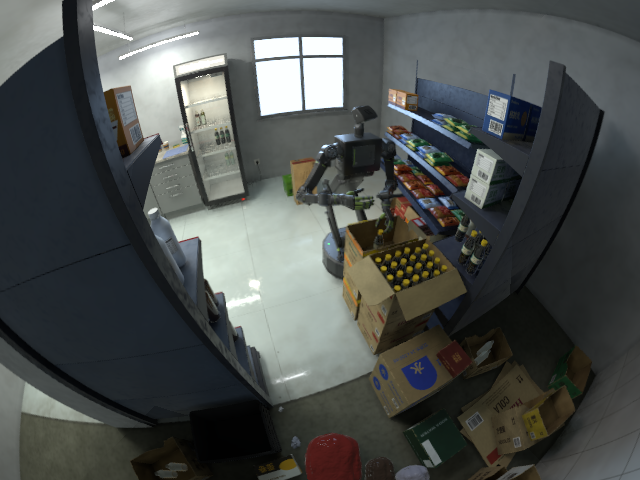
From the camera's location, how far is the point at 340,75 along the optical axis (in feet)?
9.991

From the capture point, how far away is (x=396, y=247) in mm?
1368

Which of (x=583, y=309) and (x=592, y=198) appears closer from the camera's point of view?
(x=592, y=198)

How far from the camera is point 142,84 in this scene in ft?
7.049

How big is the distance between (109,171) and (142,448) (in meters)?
1.903

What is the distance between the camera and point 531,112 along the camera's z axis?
0.720 meters

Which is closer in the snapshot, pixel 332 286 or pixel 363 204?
pixel 363 204

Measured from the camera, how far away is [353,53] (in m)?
2.874

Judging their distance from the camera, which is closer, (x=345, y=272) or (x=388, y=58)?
(x=345, y=272)

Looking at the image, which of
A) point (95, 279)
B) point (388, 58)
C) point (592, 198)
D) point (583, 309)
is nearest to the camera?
point (95, 279)

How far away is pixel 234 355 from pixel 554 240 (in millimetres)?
2598

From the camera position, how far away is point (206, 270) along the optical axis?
2259 mm

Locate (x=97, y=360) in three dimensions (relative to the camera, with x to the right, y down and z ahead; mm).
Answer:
(-861, 466, 583)

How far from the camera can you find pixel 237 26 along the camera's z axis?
7.105 feet

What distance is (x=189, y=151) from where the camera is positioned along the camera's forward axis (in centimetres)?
255.5

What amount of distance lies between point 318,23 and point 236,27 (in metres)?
1.116

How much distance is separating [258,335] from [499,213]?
5.838 ft

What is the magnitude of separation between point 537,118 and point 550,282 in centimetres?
174.0

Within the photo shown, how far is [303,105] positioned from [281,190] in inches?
51.03

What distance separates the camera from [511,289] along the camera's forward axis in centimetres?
167.6

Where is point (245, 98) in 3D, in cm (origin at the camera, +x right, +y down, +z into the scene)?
(-101.7, -193.2, 285.4)

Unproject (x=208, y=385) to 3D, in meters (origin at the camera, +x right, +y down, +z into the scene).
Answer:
(-0.521, 0.680, 0.922)

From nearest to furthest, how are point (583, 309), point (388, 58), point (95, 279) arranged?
point (95, 279) → point (583, 309) → point (388, 58)
